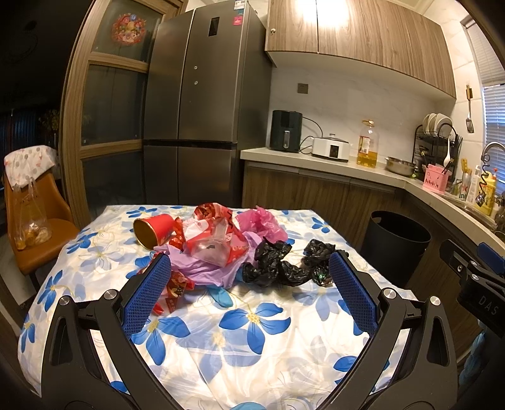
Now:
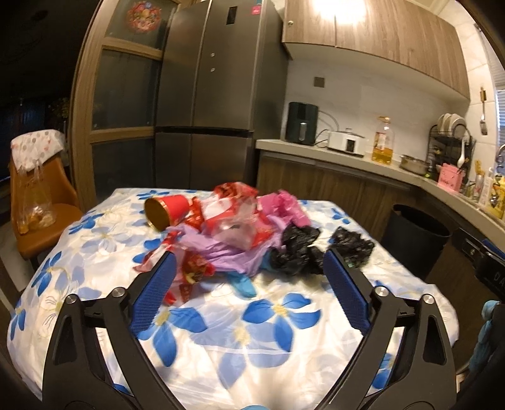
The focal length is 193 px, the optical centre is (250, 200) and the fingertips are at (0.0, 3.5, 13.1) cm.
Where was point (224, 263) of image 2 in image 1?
[203, 278]
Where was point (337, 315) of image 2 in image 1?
[308, 322]
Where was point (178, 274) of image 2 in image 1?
[163, 290]
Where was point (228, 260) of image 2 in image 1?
[207, 276]
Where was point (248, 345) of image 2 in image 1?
[224, 348]
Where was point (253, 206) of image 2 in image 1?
[227, 227]
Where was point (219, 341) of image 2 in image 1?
[199, 344]
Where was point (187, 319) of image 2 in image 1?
[173, 326]
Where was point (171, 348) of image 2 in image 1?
[161, 351]
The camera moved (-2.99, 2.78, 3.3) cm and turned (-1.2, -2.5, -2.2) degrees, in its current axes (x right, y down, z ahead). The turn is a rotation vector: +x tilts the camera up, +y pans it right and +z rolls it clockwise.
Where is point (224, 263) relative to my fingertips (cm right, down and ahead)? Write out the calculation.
Match in image 1: (203, 278)
Lens distortion: too large to triangulate
Estimated depth ≈ 25.0 cm
Right of the camera ≈ -3.6 cm
Down from the camera ≈ 8.5 cm
From the fingertips = (right, down, depth) - fingertips = (-3.6, 8.5, 25.0) - (0.0, 3.5, 13.1) = (-3.6, 5.0, 11.9) cm
Between the fingers? no
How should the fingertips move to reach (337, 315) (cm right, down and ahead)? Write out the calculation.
Match in image 1: (308, 322)
Lens distortion: too large to triangulate
Estimated depth ≈ 21.2 cm
Right of the camera ≈ 12.1 cm
Down from the camera ≈ 15.9 cm
From the fingertips = (right, down, depth) - fingertips = (12.1, 15.9, 21.2) - (0.0, 3.5, 13.1) = (12.1, 12.4, 8.1) cm
Between the fingers? no
